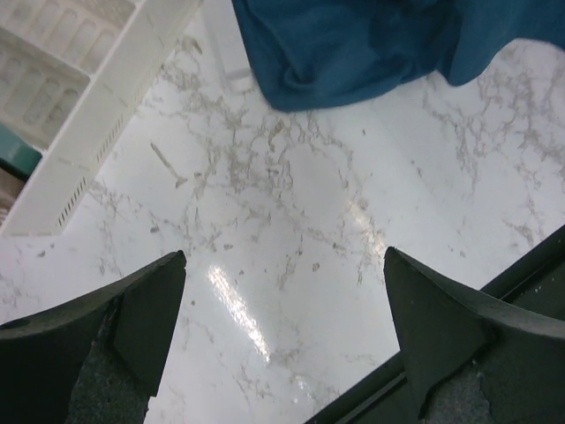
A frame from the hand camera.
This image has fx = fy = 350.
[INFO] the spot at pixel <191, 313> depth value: 39 cm
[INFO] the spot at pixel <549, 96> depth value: 44 cm
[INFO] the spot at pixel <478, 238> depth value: 42 cm
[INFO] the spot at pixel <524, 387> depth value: 6 cm
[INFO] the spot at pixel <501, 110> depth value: 43 cm
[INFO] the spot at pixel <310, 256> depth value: 41 cm
